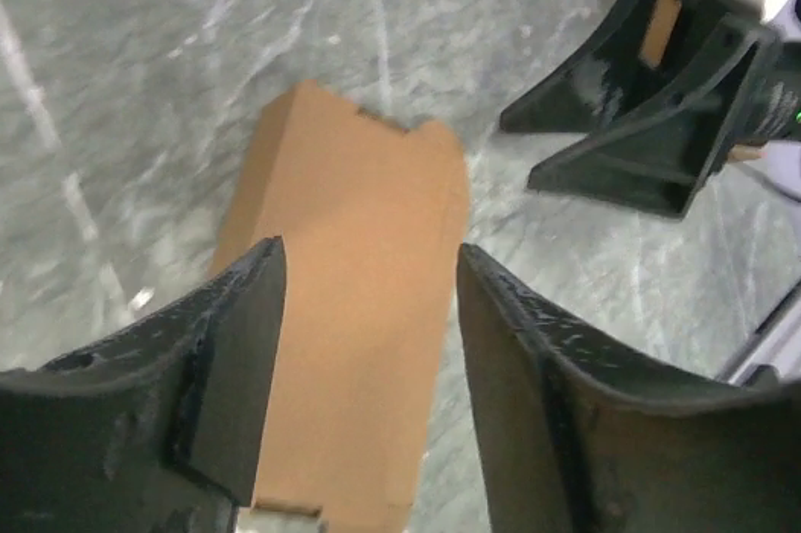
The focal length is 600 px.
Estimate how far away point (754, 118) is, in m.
0.297
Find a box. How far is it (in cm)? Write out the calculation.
Position in the image: (366, 195)
Endpoints: (289, 510), (364, 112)
Size in the image = √((364 − 289)² + (510 − 112)²) = 405 px
Physical size ≈ 17.5 cm
Distance = focal length × physical size ÷ size in the image = 600 × 17.5 ÷ 405 = 25.9 cm
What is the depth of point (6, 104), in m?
0.256
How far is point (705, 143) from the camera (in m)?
0.283
